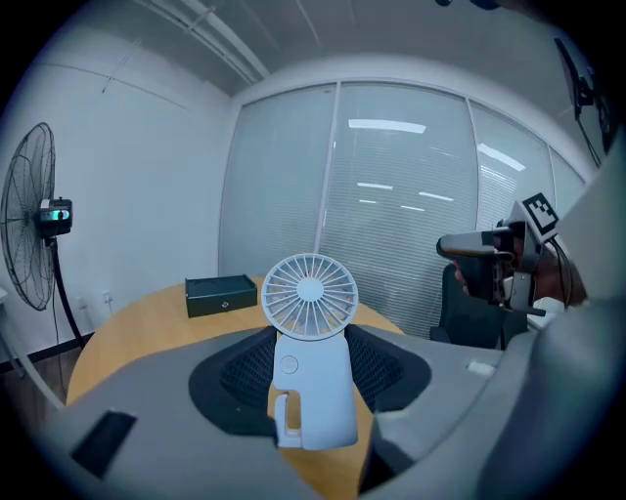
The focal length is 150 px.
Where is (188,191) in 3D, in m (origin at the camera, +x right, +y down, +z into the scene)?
(-1.241, -0.579, 1.147)

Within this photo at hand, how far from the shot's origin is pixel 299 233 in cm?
115.4

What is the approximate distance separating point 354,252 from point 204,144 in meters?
1.851

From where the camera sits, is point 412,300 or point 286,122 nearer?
point 412,300

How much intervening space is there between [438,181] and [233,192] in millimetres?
1792

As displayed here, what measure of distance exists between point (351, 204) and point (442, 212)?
25.66 inches

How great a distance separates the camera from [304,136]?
1.069m

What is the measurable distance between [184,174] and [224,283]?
138.4cm

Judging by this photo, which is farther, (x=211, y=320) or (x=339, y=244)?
(x=339, y=244)

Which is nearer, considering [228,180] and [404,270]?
[404,270]

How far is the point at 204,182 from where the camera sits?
1.266 metres

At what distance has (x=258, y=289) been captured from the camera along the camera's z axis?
2.202 feet

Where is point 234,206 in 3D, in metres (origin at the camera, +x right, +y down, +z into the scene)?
(-0.809, -0.446, 1.365)

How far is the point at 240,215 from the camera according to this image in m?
1.345

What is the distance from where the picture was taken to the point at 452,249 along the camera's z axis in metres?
0.157

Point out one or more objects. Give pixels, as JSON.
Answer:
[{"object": "round grille", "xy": [311, 293]}]

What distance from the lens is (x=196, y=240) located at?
4.246ft

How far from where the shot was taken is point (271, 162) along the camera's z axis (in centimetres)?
118.8
